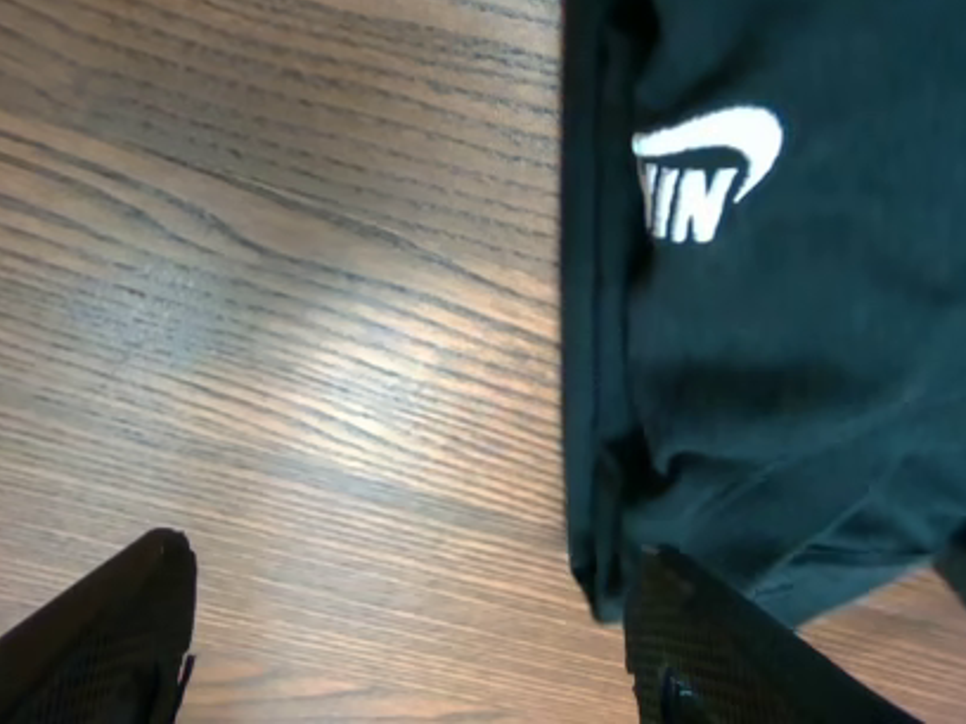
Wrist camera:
How much must you move, and which ways, to put your fingers on the small white logo at <685, 192> (inches)? Answer: 2.3 inches right, 0.8 inches up, 3.5 inches forward
